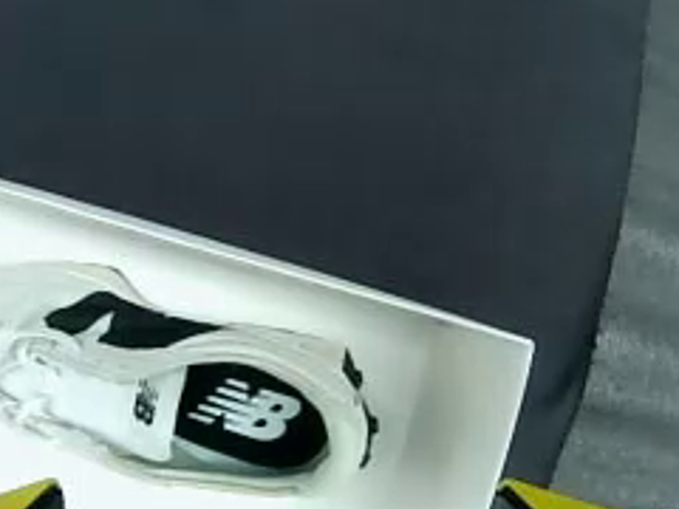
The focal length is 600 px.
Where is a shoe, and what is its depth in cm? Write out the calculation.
Position in the image: (52, 349)
Edge pixels: (110, 461), (161, 311)
Span in pixels = sqrt((161 - 110)**2 + (461 - 311)**2) = 158 px
Real span ~ 8.4 cm
Depth = focal length * real span / span in pixels = 600 * 8.4 / 158 = 31.9 cm
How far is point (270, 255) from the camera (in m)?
0.379
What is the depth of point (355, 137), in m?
0.384
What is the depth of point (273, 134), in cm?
38.3
